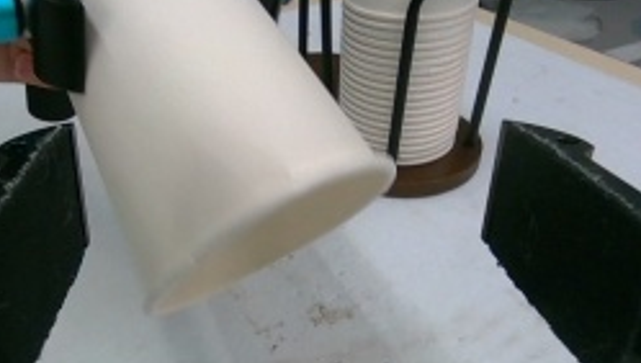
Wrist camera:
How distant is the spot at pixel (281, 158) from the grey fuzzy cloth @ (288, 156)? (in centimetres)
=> no grey fuzzy cloth in view
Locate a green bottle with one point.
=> no green bottle in view
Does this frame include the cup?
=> yes
